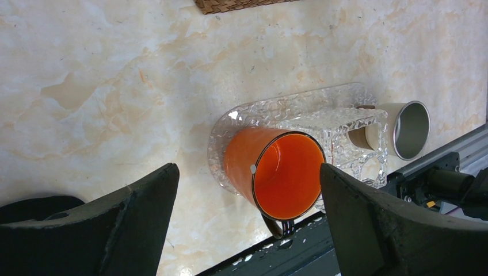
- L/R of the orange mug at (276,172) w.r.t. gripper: Right.
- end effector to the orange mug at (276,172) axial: 9.1 centimetres.
